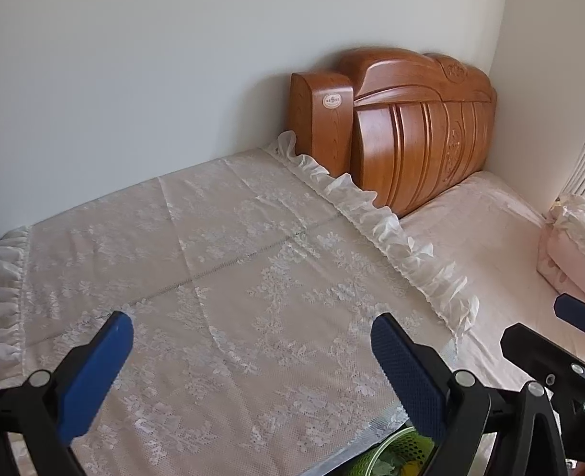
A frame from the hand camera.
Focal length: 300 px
Checking pixel (376, 294) against pixel (190, 436), the one with less depth is pixel (190, 436).
Pixel (396, 97) has a depth from the camera of 73.9 cm.
As the crow flies, pixel (341, 81) to pixel (212, 404) is 66.4 cm.
The distance from the camera to pixel (341, 81) is 60.6 cm.
Pixel (212, 404) is at a depth of 28.5 cm.
